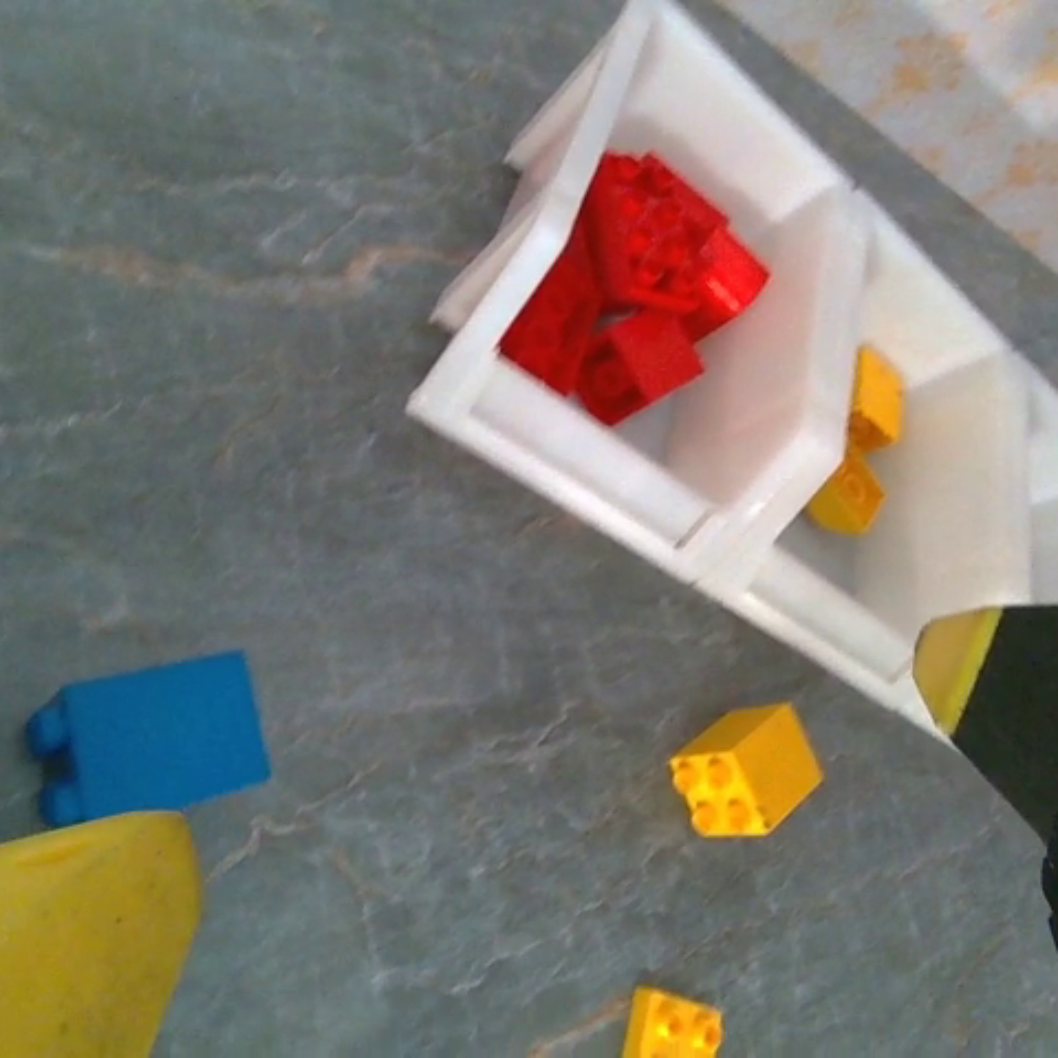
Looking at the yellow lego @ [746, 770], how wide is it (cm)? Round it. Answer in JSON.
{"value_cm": 5}
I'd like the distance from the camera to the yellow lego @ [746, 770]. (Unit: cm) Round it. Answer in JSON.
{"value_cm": 30}
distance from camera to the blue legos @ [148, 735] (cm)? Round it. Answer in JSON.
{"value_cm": 19}
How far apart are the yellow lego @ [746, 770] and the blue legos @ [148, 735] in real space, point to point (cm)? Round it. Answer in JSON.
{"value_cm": 19}
